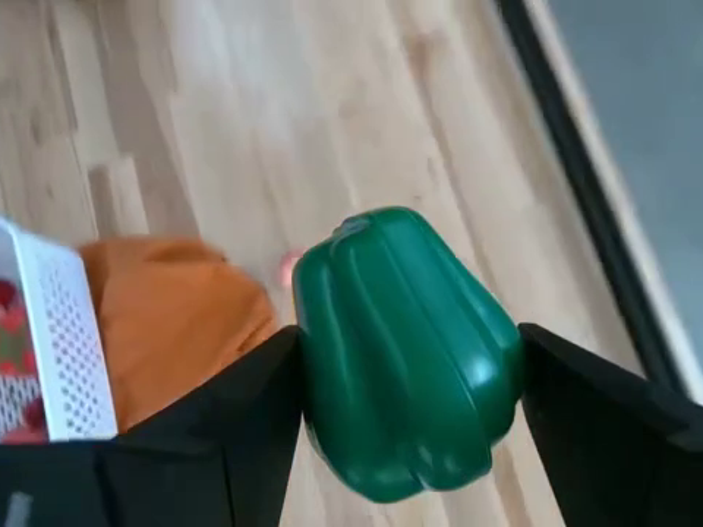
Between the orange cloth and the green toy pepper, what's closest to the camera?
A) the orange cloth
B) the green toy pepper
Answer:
B) the green toy pepper
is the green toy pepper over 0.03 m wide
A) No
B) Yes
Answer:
B) Yes
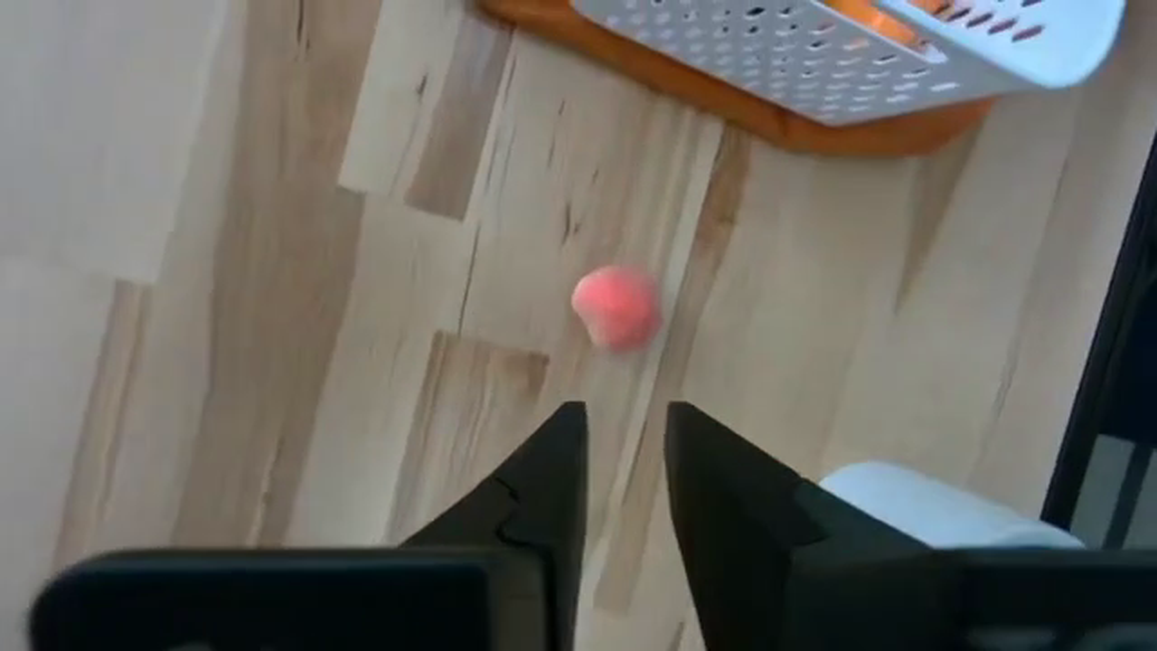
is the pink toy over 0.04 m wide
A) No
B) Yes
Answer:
A) No
